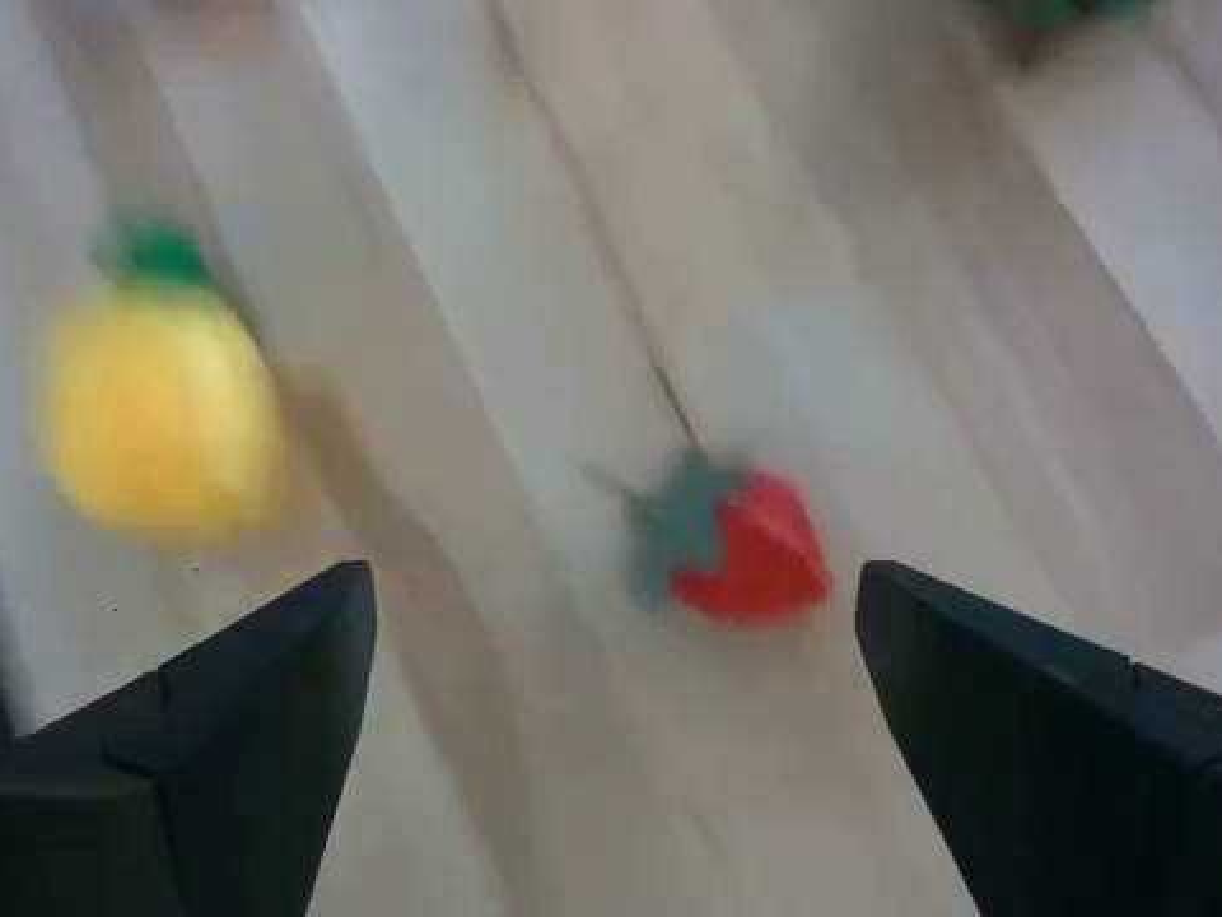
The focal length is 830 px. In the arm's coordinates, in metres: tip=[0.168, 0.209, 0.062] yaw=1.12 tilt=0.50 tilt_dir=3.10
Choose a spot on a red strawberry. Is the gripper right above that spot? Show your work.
Red strawberry: pixel (757, 546)
Where the gripper would land: (674, 577)
Gap right in the picture ≈ 0.015 m
Gap up in the picture ≈ 0.006 m
Picture right, in the arm's axes = (cos(yaw), sin(yaw)) = (cos(1.12), sin(1.12)) = (0.436, 0.900)
Picture up, in the arm's axes = (-sin(yaw), cos(yaw)) = (-0.900, 0.436)
Move = gap right × picture right + gap up × picture up = 0.015 × (0.436, 0.900) + 0.006 × (-0.900, 0.436) = (0.001, 0.016) m
Target = tip + move = (0.168, 0.209) + (0.001, 0.016) = (0.169, 0.225) m
Length of the move = √(0.001² + 0.016²) = 0.016 m
Lined up (within 0.02 m)? 0.016 < 0.02, so yes
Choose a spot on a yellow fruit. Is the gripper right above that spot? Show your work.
Yellow fruit: pixel (161, 411)
Where the gripper would land: (674, 577)
Gap right in the picture ≈ -0.102 m
Gap up in the picture ≈ 0.033 m
Picture right, in the arm's axes = (cos(yaw), sin(yaw)) = (cos(1.12), sin(1.12)) = (0.436, 0.900)
Picture up, in the arm's axes = (-sin(yaw), cos(yaw)) = (-0.900, 0.436)
Move = gap right × picture right + gap up × picture up = -0.102 × (0.436, 0.900) + 0.033 × (-0.900, 0.436) = (-0.074, -0.077) m
Target = tip + move = (0.168, 0.209) + (-0.074, -0.077) = (0.094, 0.132) m
Length of the move = √((-0.074)² + (-0.077)²) = 0.107 m
Lined up (within 0.02 m)? 0.107 ≥ 0.02, so no
